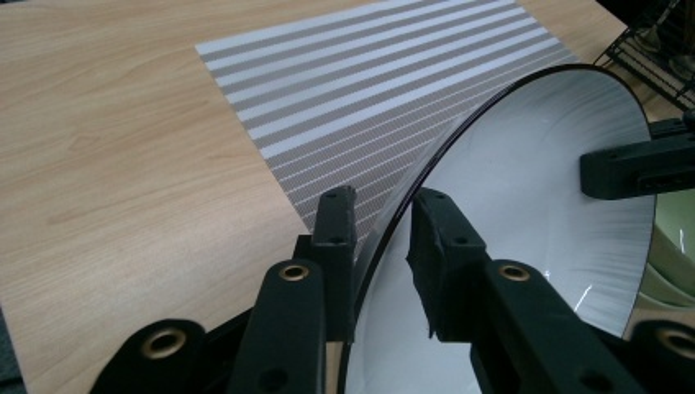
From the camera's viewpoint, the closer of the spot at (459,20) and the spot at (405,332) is the spot at (405,332).
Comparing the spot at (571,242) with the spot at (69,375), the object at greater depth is the spot at (69,375).
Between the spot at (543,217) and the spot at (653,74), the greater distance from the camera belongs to the spot at (653,74).
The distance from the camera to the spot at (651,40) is 46.1 cm.
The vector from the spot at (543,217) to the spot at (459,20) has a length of 38.6 cm.
